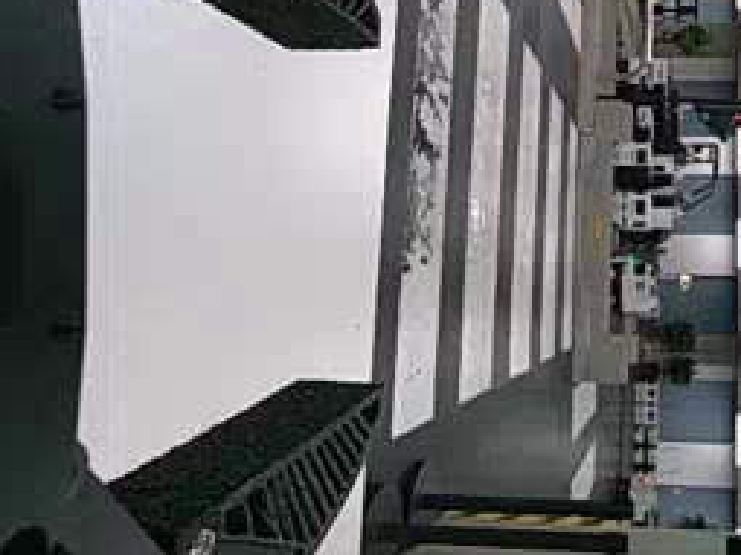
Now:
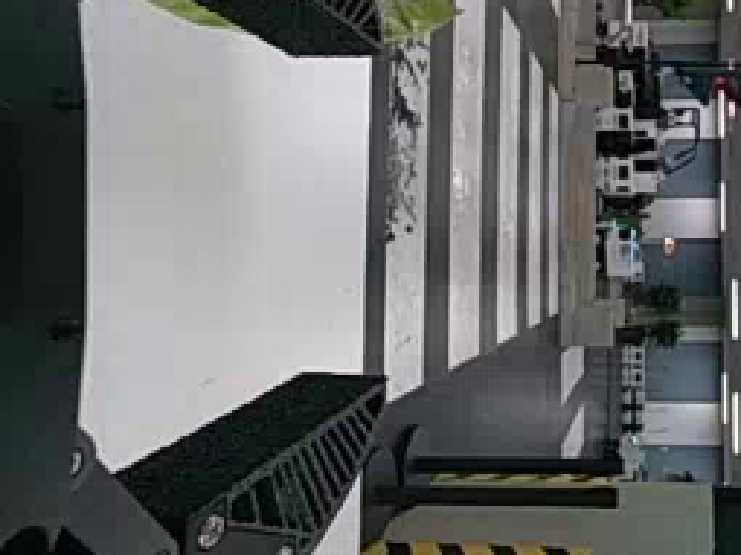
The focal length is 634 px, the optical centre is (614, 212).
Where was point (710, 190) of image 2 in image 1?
[727, 226]
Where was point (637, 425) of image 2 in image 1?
[649, 465]
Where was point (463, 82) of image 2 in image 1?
[484, 115]
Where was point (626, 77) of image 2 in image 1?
[645, 112]
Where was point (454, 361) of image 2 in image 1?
[465, 396]
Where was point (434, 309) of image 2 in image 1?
[447, 341]
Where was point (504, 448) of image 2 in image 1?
[512, 486]
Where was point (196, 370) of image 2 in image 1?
[192, 412]
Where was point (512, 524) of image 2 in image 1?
out of view
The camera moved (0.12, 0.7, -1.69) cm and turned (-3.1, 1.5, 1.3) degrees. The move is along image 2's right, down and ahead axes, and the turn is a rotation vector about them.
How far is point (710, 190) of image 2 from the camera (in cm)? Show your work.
In image 1: (727, 226)
Lens distortion: small
With the camera's turn undone = (727, 226) rotated by (3.1, -1.5, -1.3) degrees = (710, 189)
Shift in y = 189 − 190 = -1 px, too small to triangulate
Depth ≈ 1296.0 cm
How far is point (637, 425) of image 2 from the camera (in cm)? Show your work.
In image 1: (649, 465)
Lens distortion: small
With the camera's turn undone = (649, 465) rotated by (3.1, -1.5, -1.3) degrees = (637, 425)
Shift in x = 637 − 637 = 0 px, too small to triangulate
Depth ≈ 1317.5 cm
